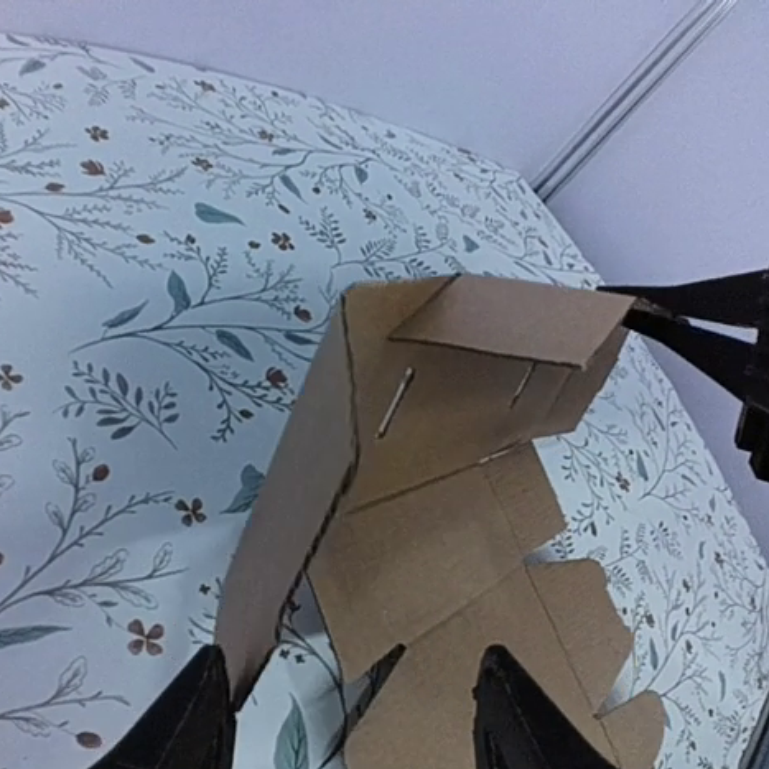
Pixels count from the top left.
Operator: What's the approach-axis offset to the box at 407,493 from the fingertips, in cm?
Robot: 15.4 centimetres
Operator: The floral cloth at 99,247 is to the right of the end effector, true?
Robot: nope
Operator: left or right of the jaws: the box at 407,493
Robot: right
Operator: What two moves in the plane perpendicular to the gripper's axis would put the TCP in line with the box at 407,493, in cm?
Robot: right by 2.5 centimetres / down by 6.8 centimetres
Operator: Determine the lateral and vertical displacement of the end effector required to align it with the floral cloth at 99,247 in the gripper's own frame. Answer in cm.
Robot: left by 13.0 centimetres / up by 4.1 centimetres
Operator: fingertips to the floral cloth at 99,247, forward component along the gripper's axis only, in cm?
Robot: 20.3 centimetres
